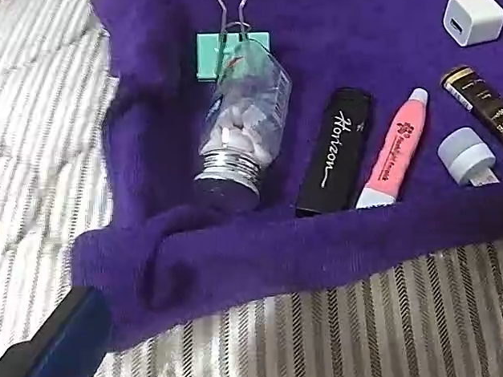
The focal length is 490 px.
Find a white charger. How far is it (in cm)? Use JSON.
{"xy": [472, 17], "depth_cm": 29.0}
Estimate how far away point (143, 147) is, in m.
0.21
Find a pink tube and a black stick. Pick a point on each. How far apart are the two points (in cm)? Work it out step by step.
Pink tube: pixel (396, 146), depth ≈ 24.2 cm
Black stick: pixel (338, 151), depth ≈ 23.9 cm
Offset across the image ≈ 2.9 cm
Depth offset = 24.2 - 23.9 = 0.3 cm
Straight-line distance = √(offset across the image² + depth offset²) = √(2.9² + 0.3²) = 2.9 cm
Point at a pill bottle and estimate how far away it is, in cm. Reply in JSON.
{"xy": [245, 122], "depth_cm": 22.5}
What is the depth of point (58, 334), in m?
0.08
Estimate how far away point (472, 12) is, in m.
0.29
